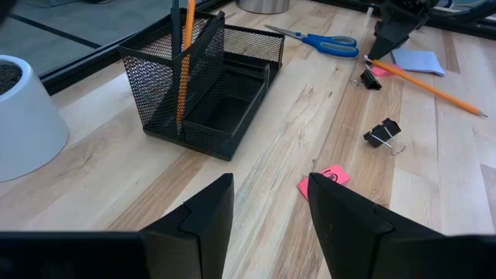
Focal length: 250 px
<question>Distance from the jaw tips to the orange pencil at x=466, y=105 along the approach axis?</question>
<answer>9.9 in</answer>
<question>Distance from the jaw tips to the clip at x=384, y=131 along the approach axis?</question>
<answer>6.4 in</answer>
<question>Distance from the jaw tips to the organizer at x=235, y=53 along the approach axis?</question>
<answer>12.8 in</answer>
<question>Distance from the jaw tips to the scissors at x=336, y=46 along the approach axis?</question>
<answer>14.6 in</answer>
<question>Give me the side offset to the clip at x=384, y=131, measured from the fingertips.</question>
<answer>Right by 5.3 in</answer>
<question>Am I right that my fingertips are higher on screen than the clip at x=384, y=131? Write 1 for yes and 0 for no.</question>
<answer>0</answer>
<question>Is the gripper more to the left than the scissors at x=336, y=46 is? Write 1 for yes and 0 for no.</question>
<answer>1</answer>
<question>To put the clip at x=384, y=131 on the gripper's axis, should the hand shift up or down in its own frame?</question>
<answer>Down</answer>
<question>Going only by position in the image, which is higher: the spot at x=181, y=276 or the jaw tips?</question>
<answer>The jaw tips</answer>
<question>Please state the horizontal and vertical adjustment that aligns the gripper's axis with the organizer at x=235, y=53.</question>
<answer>Left by 1.3 in, up by 2.0 in</answer>
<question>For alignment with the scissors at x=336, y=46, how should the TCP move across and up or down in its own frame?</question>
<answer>Right by 5.5 in, up by 2.5 in</answer>
